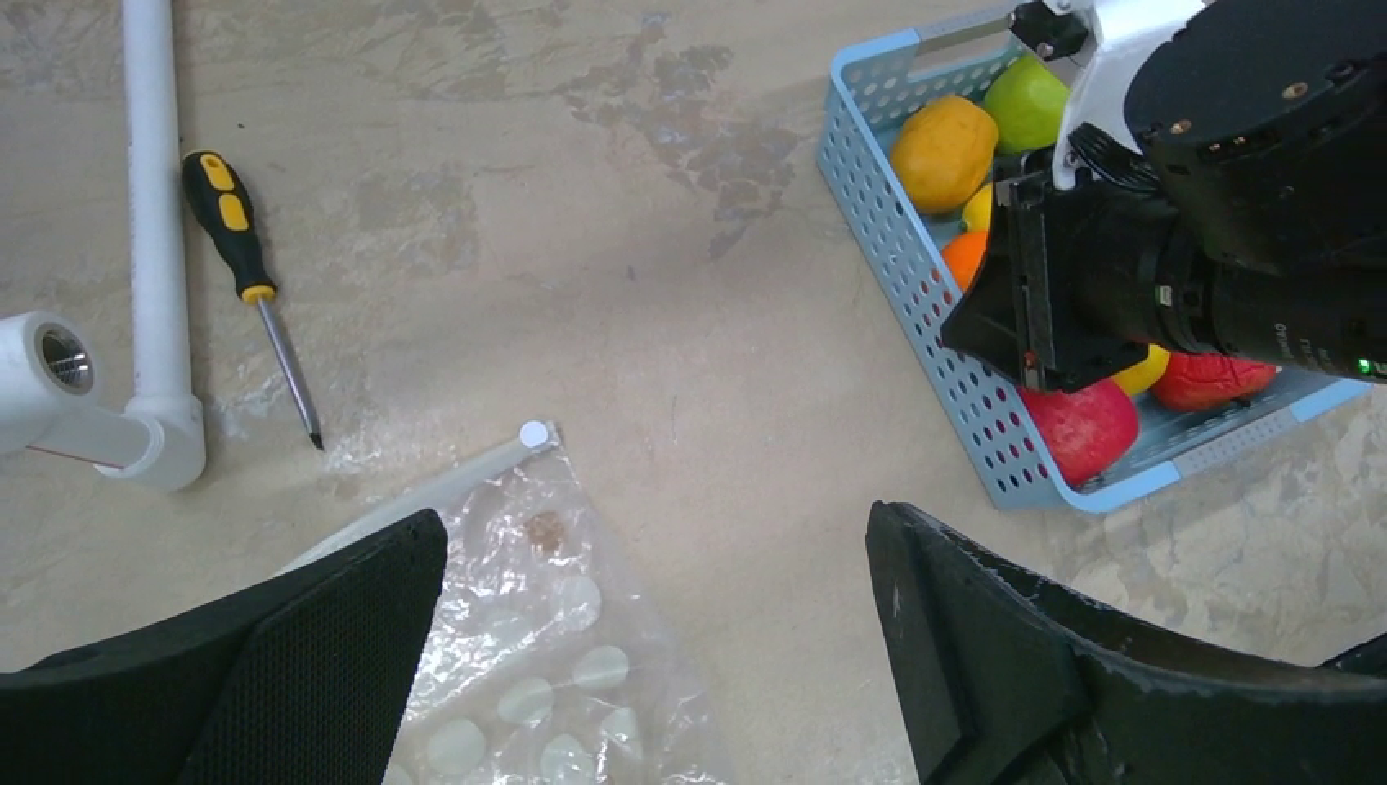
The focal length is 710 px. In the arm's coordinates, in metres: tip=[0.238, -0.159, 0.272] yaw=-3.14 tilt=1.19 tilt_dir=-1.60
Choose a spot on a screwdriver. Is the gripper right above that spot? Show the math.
Screwdriver: at (215, 188)
Where the gripper would land: (649, 598)
Error right in the image ≈ -0.263 m
Error up in the image ≈ 0.226 m
Image right, in the arm's axes = (cos(yaw), sin(yaw)) = (cos(-3.14), sin(-3.14)) = (-1.000, -0.002)
Image up, in the arm's axes = (-sin(yaw), cos(yaw)) = (0.002, -1.000)
Move = error right × image right + error up × image up = -0.263 × (-1.000, -0.002) + 0.226 × (0.002, -1.000) = (0.263, -0.225) m
New position = tip + move = (0.238, -0.159) + (0.263, -0.225) = (0.501, -0.384) m
Length of the move = √(0.263² + (-0.225)²) = 0.346 m
Lined up (within 0.02 m)? 0.346 ≥ 0.02, so no
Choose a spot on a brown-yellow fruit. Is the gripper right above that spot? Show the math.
Brown-yellow fruit: at (941, 154)
Where the gripper would land: (649, 598)
Error right in the image ≈ 0.173 m
Error up in the image ≈ 0.265 m
Image right, in the arm's axes = (cos(yaw), sin(yaw)) = (cos(-3.14), sin(-3.14)) = (-1.000, -0.002)
Image up, in the arm's axes = (-sin(yaw), cos(yaw)) = (0.002, -1.000)
Move = error right × image right + error up × image up = 0.173 × (-1.000, -0.002) + 0.265 × (0.002, -1.000) = (-0.172, -0.265) m
New position = tip + move = (0.238, -0.159) + (-0.172, -0.265) = (0.066, -0.424) m
Length of the move = √((-0.172)² + (-0.265)²) = 0.316 m
Lined up (within 0.02 m)? 0.316 ≥ 0.02, so no
